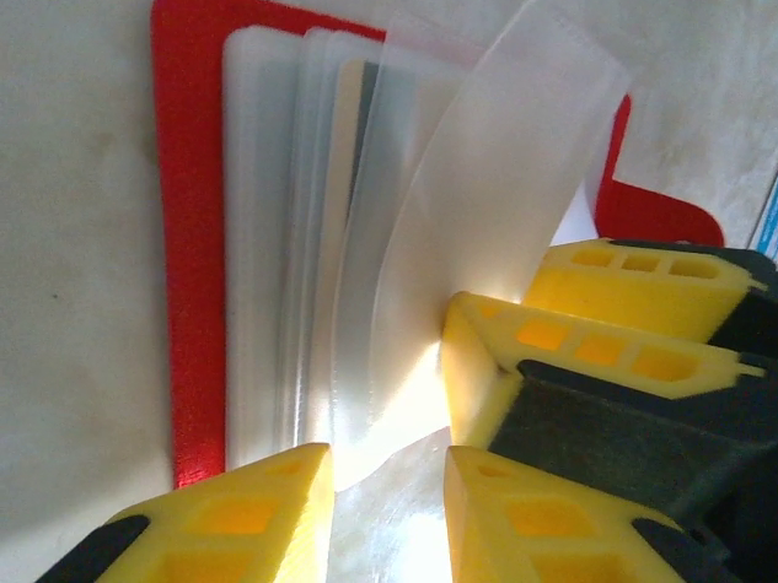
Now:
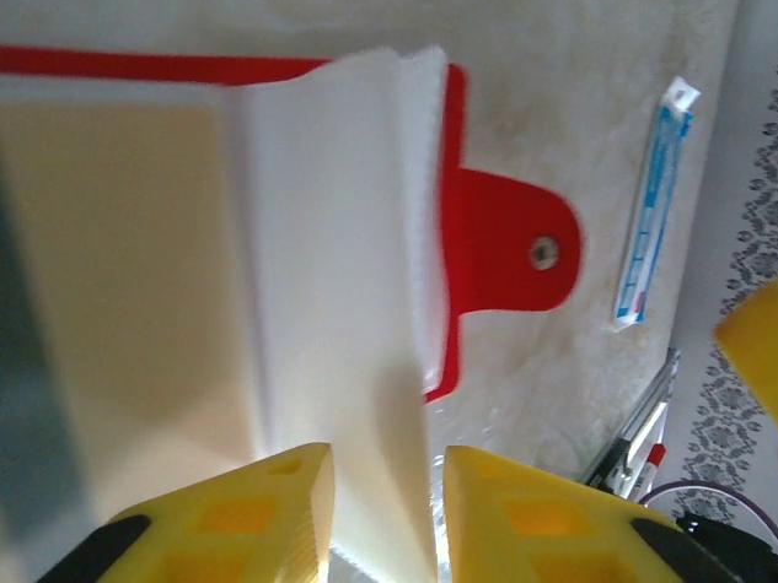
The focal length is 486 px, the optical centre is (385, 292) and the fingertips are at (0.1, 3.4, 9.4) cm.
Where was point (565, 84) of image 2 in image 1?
[719, 124]
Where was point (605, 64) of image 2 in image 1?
[750, 112]
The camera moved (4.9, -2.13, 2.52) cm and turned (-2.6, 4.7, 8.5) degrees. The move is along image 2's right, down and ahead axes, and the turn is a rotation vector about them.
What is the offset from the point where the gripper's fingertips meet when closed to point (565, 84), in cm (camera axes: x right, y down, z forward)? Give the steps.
In image 1: (719, 124)
Lens distortion: small
Corrected for the turn = (719, 124) rotated by (2.6, -4.7, -8.5) degrees = (640, 64)
Parallax in x = 640 - 565 = 75 px
Pixels from centre = 640 - 385 = 255 px
Depth = (focal length · move right - pixels from centre · move ahead) / parallax = (486 · 4.9 - 255 · 2.52) / 75 = (2381.4 - 642.6) / 75 = 1738.8 / 75 = 23.2 cm
Right of the camera ≈ 8.7 cm
Down from the camera ≈ -10.1 cm
From the fingertips = (right, down, depth) - fingertips = (8.7, -10.1, 23.2) - (0.1, 3.4, 9.4) = (8.6, -13.5, 13.8) cm
Between the fingers? no
